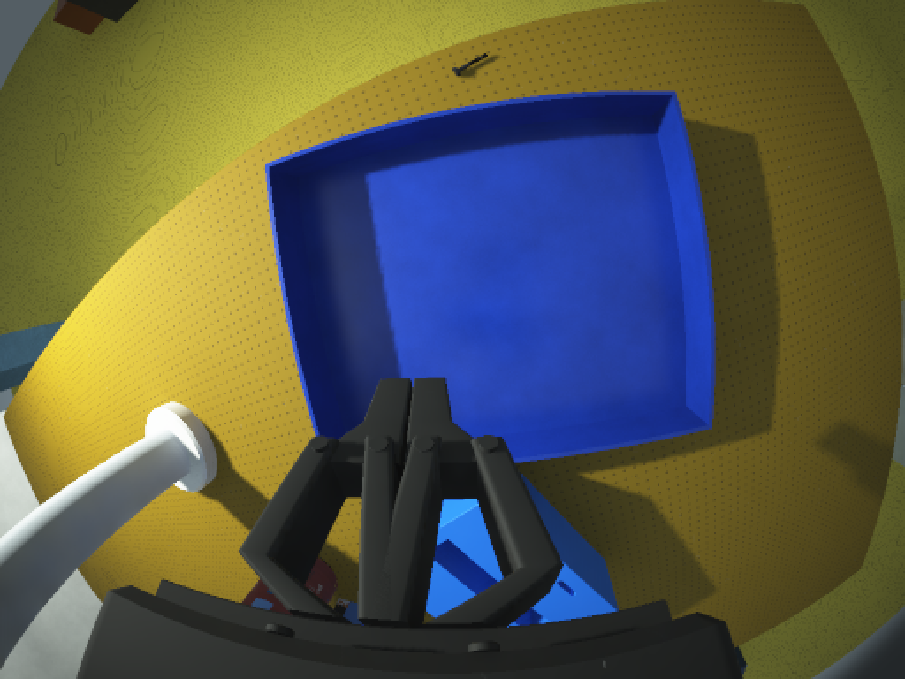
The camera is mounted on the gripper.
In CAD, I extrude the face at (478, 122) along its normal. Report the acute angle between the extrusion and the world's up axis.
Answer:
89 deg
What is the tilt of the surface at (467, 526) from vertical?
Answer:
89 deg
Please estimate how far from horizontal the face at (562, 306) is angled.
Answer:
0 deg
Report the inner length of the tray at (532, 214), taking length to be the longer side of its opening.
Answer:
9.7 inches
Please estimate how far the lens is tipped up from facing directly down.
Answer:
13 deg
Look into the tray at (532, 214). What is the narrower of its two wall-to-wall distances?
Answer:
7.9 inches
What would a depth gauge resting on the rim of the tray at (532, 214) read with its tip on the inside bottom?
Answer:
1.4 inches
